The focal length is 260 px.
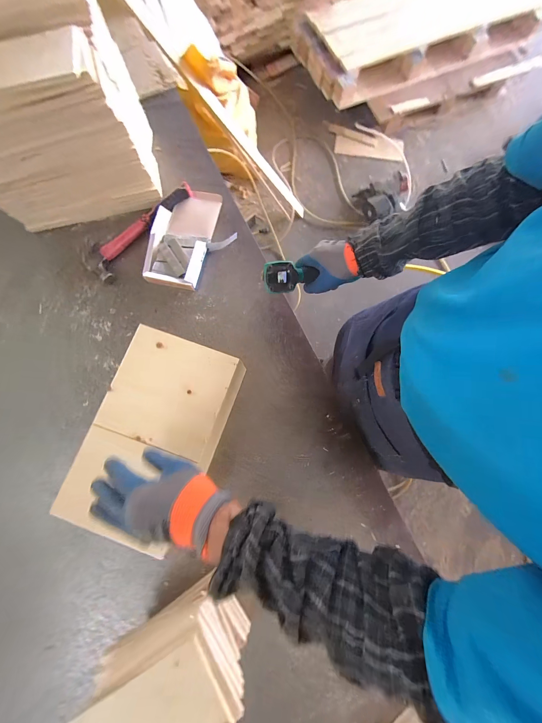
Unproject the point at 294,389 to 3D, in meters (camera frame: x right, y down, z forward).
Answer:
(0.054, 0.063, 0.594)

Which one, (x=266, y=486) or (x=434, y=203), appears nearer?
(x=434, y=203)

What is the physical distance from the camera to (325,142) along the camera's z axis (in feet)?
5.366

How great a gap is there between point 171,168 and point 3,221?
1.440 feet

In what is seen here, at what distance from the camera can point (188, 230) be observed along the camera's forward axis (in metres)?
0.670

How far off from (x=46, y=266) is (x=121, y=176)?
296mm

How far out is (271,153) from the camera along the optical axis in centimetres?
169.4

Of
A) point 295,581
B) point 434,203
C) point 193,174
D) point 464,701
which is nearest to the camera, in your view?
point 464,701

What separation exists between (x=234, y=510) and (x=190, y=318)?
45.2 cm

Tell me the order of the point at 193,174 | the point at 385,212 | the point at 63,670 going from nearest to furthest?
the point at 63,670, the point at 193,174, the point at 385,212

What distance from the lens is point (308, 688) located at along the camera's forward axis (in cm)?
49.1

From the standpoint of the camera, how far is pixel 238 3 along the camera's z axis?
1.479m

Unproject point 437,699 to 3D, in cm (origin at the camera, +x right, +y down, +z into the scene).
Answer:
(12.5, 25.3, 19.5)

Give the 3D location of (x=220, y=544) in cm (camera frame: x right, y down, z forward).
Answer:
(-5.6, 20.3, 28.8)

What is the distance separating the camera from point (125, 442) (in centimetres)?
45.0

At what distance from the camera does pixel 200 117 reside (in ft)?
3.904

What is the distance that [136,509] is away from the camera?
0.302m

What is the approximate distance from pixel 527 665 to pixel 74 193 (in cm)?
97.4

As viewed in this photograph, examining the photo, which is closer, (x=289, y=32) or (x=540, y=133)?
(x=540, y=133)

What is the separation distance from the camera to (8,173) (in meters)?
0.539

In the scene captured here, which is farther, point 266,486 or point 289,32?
point 289,32

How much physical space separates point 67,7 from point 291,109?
1674 millimetres

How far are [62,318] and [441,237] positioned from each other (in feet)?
2.655
